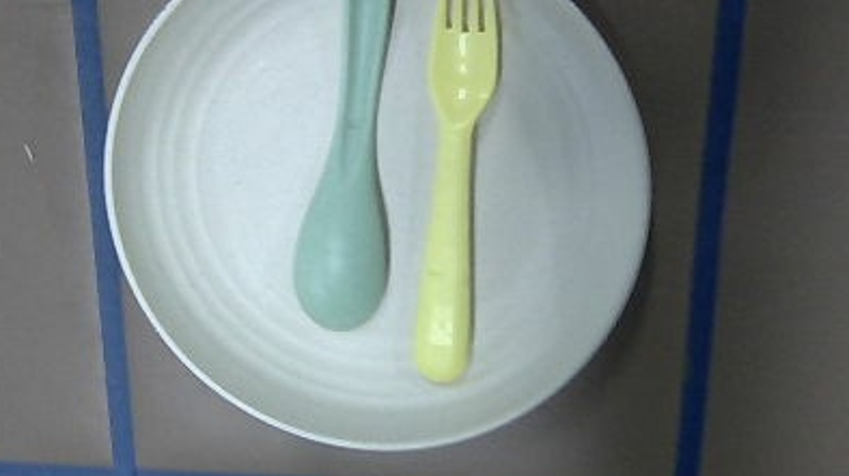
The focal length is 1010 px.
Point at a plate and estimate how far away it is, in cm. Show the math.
Position in the image: (225, 113)
Edge pixels: (106, 183), (649, 183)
Apparent size = 649 − 106 = 543 px
True size ≈ 20.9 cm
Depth = focal length × true size ÷ apparent size = 1010 × 20.9 ÷ 543 = 38.9 cm
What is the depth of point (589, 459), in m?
0.433
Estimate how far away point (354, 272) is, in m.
0.405
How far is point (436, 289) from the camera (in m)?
0.398
